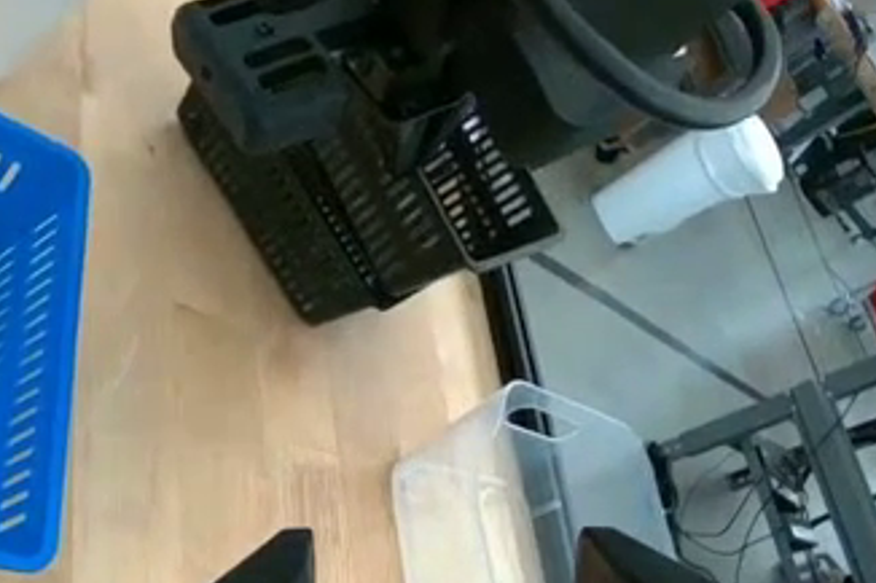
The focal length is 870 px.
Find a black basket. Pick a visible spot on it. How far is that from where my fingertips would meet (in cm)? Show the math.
Where the fingertips would meet: pixel (446, 560), depth ≈ 10.9 cm
Black basket: pixel (366, 232), depth ≈ 39.7 cm
Forward = object depth - fingertip depth = 39.7 - 10.9 = 28.8 cm
Right of the fingertips ≈ -0.8 cm
Down from the fingertips ≈ -10.0 cm
Total distance = √(forward² + right² + down²) = √(28.8² + (-0.8)² + (-10.0)²) = 30.5 cm
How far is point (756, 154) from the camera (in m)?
2.954
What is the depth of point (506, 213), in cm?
40.7
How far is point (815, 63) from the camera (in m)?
3.224
